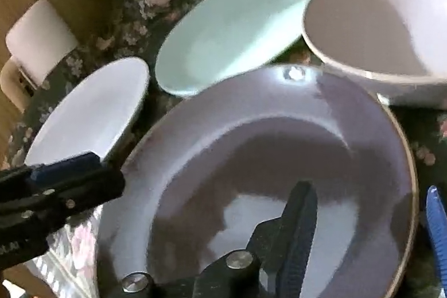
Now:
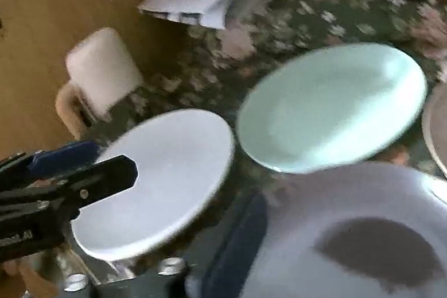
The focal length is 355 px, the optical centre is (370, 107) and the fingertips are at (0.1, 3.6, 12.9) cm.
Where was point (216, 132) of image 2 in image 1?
[134, 74]
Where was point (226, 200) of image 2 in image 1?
[140, 134]
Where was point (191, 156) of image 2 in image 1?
[112, 102]
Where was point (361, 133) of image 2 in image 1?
[265, 44]
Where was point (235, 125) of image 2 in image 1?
[153, 64]
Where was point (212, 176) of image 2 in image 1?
[126, 115]
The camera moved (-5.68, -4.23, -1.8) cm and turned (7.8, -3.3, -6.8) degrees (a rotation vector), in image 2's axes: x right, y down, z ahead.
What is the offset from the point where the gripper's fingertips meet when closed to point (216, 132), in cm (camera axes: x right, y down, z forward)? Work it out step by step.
Same point in image 1: (134, 74)
Lens distortion: too large to triangulate
Depth ~ 32.5 cm
Right of the camera ~ -15.2 cm
Down from the camera ~ 2.5 cm
Offset = (right, down, depth) - fingertips = (-15.2, 2.5, 32.5) - (0.1, 3.6, 12.9) = (-15.3, -1.1, 19.6) cm
Would closing now pinch that exact spot? no
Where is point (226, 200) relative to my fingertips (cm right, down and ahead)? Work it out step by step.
Same point in image 1: (140, 134)
Lens distortion: too large to triangulate
Depth ~ 27.4 cm
Right of the camera ~ -12.0 cm
Down from the camera ~ 7.8 cm
Offset = (right, down, depth) - fingertips = (-12.0, 7.8, 27.4) - (0.1, 3.6, 12.9) = (-12.1, 4.2, 14.5) cm
Would closing now pinch that exact spot? no
